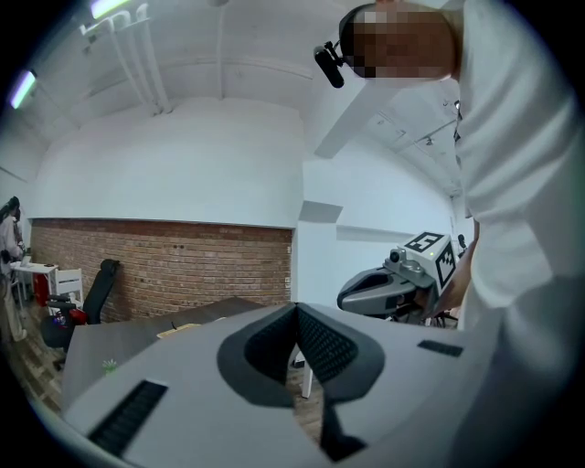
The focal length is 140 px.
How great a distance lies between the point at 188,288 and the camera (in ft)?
3.37

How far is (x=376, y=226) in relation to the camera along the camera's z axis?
5.216 feet

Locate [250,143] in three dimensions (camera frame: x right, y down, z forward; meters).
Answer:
(-0.433, -0.934, 1.222)

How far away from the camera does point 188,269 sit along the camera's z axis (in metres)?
1.05

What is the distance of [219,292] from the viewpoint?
3.638ft

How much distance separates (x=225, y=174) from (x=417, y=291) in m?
1.40

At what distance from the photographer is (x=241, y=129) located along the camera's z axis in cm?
121.0

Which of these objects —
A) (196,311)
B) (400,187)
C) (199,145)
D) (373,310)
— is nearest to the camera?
(373,310)

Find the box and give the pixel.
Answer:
(179, 329)

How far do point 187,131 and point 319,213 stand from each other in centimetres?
162.3

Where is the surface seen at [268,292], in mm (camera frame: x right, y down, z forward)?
(-239, 547, 1243)

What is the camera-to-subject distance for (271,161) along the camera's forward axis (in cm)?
126.2

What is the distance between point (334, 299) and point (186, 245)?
1.45 m

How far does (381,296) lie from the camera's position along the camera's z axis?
156mm

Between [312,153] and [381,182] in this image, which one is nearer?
[312,153]

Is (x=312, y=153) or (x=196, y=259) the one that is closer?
(x=196, y=259)

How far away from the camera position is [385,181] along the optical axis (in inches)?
69.31

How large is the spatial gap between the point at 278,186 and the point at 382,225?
140.5 cm
